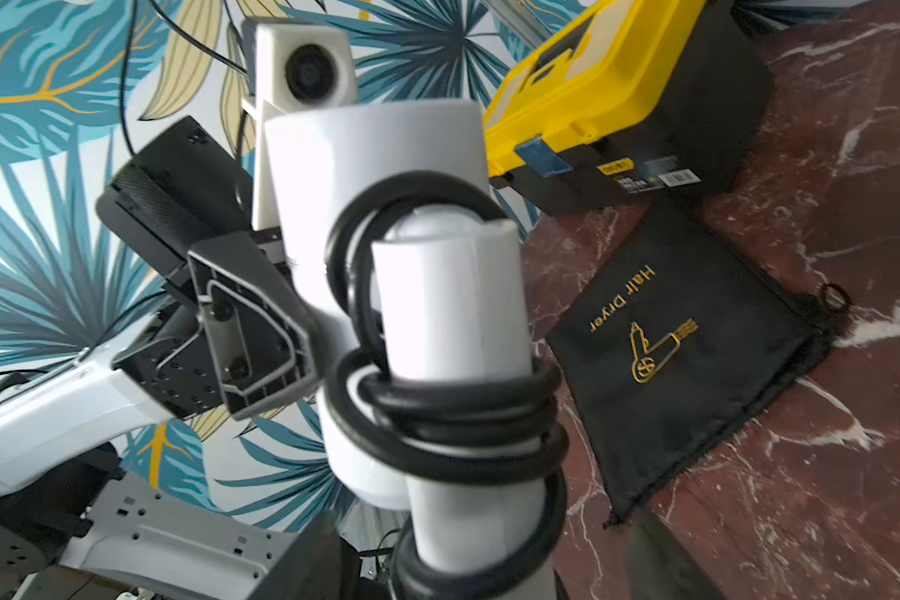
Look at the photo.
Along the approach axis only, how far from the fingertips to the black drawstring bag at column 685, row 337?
0.287 meters.
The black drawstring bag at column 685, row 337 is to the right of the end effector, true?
Yes.
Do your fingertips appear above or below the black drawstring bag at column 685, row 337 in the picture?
Below.
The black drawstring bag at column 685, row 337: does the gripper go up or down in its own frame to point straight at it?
Down.
